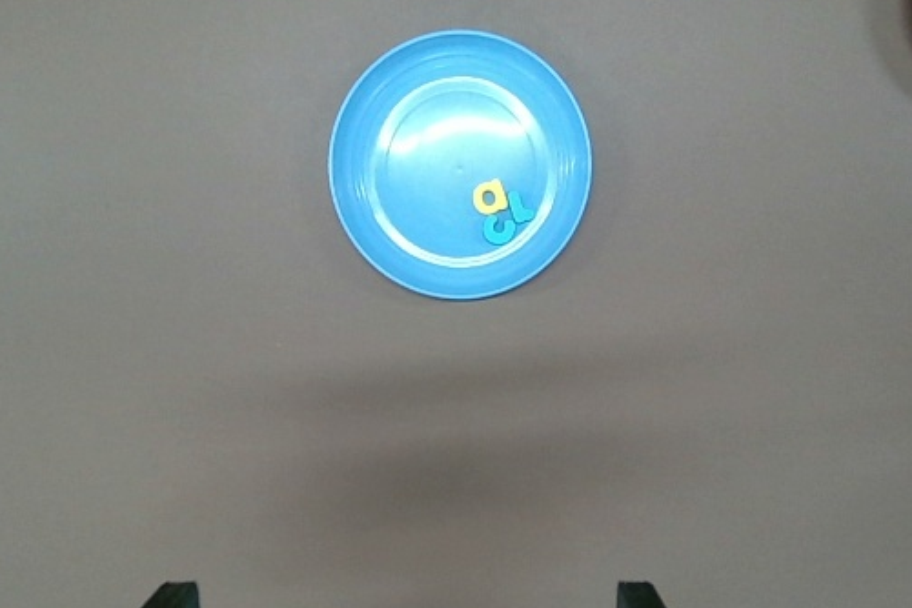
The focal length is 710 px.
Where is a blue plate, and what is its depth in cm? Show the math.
Location: (459, 153)
Edges: (367, 71), (553, 258)
Size in pixels = √((553 - 367)² + (258 - 71)²) = 264 px
Physical size ≈ 19.8 cm
Distance = focal length × physical size / size in pixels = 710 × 19.8 / 264 = 53.2 cm
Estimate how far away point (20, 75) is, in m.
0.544
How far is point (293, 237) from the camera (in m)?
0.563
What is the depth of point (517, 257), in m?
0.553
